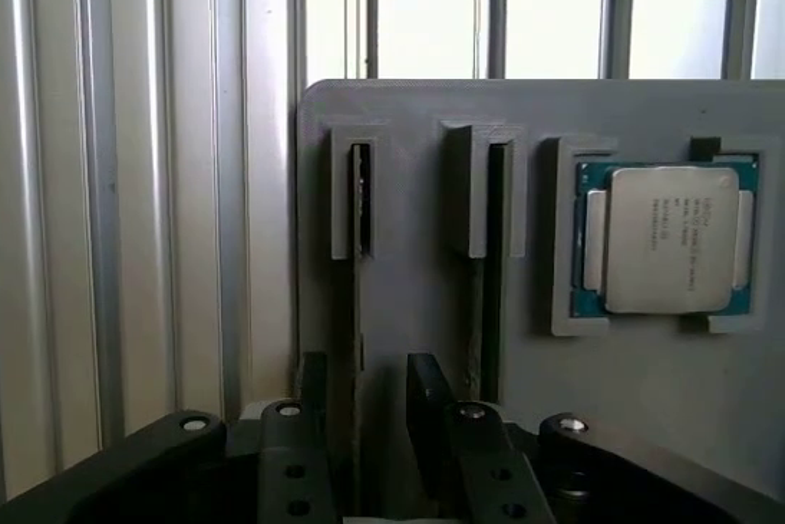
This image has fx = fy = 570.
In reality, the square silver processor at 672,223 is 3.8 centimetres wide.
